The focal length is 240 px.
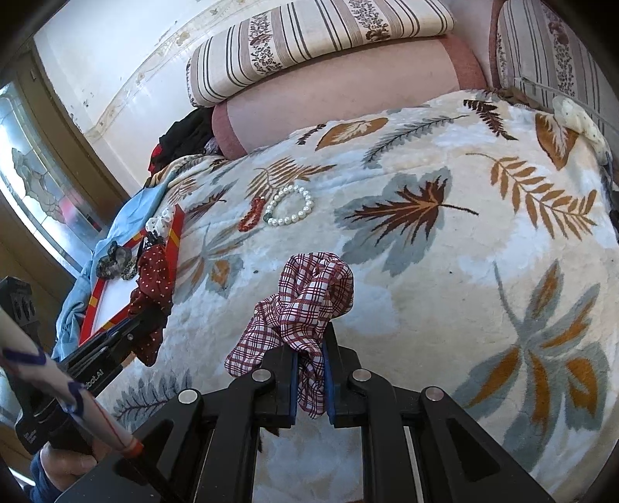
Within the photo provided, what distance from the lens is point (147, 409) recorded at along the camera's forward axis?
6.97 inches

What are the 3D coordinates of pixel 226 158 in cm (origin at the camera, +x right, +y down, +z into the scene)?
(-24.7, -34.3, 66.2)

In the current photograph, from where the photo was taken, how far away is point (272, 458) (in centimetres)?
12.0

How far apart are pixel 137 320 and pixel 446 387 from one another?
0.735 ft

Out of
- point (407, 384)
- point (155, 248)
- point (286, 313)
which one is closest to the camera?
point (286, 313)

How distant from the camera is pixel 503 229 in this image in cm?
15.3

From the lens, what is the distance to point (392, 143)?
312mm

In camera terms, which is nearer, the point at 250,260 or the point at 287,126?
the point at 250,260

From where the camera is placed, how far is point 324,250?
0.23 meters

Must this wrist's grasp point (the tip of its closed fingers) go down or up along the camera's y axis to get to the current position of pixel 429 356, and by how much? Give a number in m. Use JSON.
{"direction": "down", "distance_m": 0.020}

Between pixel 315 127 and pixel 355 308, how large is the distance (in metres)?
0.52

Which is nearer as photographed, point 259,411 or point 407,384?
point 259,411

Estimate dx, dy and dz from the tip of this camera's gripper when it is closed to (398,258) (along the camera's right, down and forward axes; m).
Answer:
(0.077, -0.044, 0.059)

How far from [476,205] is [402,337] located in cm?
15.2

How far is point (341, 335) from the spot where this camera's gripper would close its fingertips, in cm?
4.5

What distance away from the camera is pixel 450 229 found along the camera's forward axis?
0.18 meters

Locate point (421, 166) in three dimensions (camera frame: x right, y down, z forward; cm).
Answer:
(14.4, -12.5, 25.2)

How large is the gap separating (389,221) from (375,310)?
0.322ft

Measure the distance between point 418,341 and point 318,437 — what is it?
0.291 feet

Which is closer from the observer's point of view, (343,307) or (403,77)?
(343,307)

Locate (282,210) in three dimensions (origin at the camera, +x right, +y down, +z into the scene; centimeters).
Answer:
(-3.0, -7.5, 30.4)

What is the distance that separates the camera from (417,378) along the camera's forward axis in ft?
0.40

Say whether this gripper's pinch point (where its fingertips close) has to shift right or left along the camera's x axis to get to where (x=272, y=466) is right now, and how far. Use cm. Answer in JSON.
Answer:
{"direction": "left", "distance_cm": 2.3}

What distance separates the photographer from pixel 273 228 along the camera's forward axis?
0.29 metres

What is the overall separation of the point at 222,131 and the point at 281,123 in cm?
19.6

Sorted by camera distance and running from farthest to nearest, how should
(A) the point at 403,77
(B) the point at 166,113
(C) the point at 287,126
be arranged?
(B) the point at 166,113 > (C) the point at 287,126 > (A) the point at 403,77

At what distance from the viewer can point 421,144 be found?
0.924 feet
